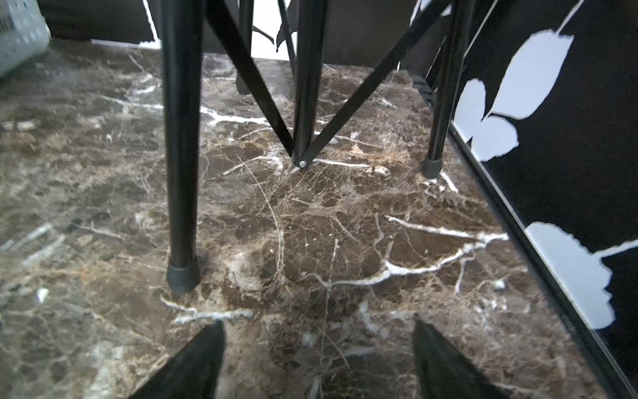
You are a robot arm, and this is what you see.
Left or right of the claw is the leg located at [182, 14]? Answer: Left.
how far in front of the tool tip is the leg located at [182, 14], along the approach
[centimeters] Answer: About 3.0 cm.
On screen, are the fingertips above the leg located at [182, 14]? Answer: No.
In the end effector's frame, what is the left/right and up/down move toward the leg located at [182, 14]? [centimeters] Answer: Left: 4.5 cm, up: 10.7 cm.
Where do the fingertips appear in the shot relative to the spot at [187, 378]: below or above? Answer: Above.
